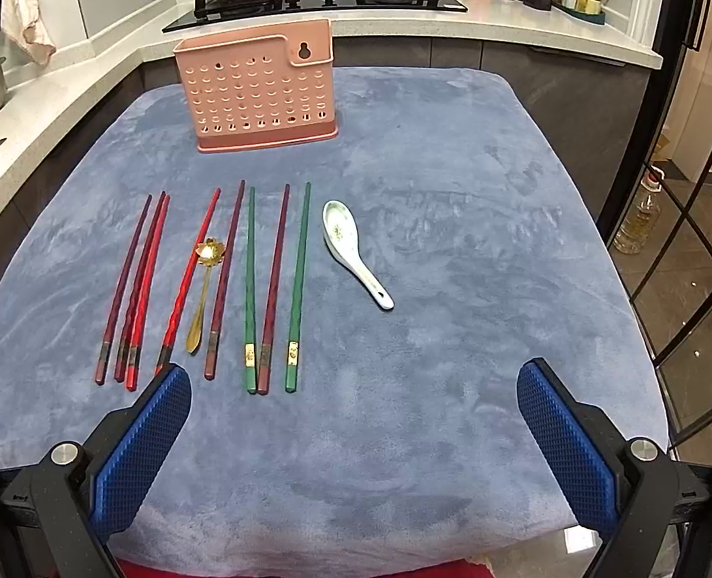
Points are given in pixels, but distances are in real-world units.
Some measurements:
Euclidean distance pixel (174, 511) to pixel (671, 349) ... 115.7 centimetres
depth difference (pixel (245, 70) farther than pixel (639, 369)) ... 12.2 centimetres
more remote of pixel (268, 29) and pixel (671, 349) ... pixel (671, 349)
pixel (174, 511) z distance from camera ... 22.4 centimetres
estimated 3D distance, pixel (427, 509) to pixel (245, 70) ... 45.3 centimetres
